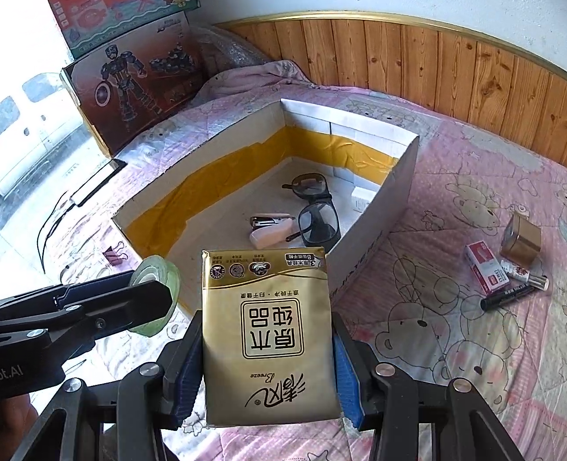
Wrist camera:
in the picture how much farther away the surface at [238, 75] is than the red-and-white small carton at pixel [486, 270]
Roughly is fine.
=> The additional distance from the camera to the surface at [238, 75], beyond the red-and-white small carton at pixel [486, 270], is 18 inches.
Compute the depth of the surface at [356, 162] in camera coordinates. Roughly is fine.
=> From the viewpoint of this photo, the surface at [356, 162] is 15 inches away.
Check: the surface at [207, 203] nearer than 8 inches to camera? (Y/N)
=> N.
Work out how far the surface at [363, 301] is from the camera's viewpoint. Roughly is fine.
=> The scene depth at the surface at [363, 301] is 11 inches.
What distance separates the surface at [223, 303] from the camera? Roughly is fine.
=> The surface at [223, 303] is at a depth of 4 inches.
